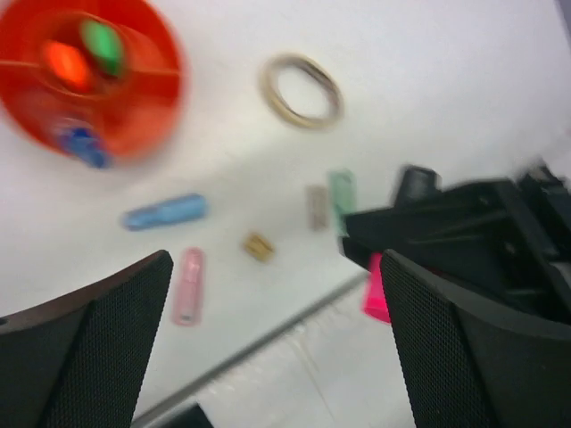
Which side should the gripper move toward to decrease its distance from the green highlighter at pixel column 102, row 40? Answer: Left
Which lateral direction should the pink highlighter at pixel column 376, row 308 be displaced in so that it is horizontally centred in the frame, the camera remaining stationary? Answer: Left
I need the image direction: is the green highlighter at pixel column 102, row 40 up or down from the pink highlighter at pixel column 376, row 308 in this shot? Answer: Up
Does the pink highlighter at pixel column 376, row 308 lie farther from the camera than the green highlighter at pixel column 102, row 40, or closer to it? Answer: Closer
